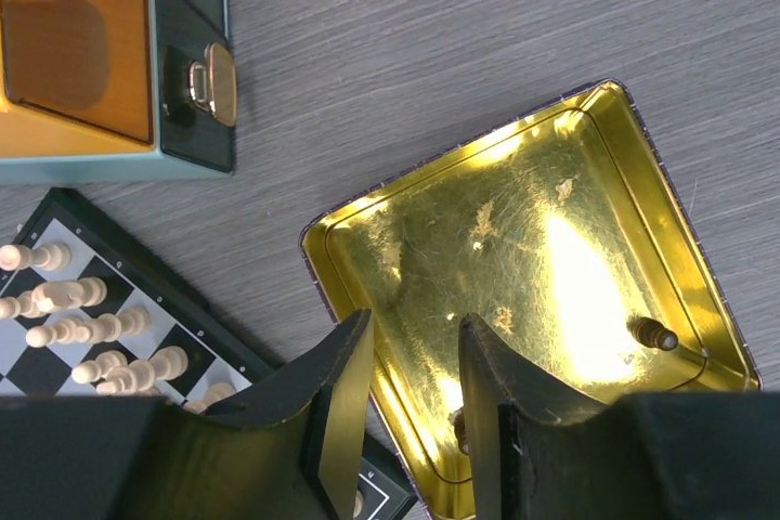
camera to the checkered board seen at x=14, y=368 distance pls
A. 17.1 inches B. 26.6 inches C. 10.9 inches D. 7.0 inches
C
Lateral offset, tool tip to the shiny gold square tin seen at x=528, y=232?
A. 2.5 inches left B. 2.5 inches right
B
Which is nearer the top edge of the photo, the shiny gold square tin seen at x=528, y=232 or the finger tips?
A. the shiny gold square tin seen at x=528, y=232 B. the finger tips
A
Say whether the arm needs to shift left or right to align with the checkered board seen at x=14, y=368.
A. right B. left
B
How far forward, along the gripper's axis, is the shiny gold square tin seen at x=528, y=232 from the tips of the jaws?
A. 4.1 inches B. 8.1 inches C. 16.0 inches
A
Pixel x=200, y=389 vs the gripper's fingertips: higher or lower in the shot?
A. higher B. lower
B
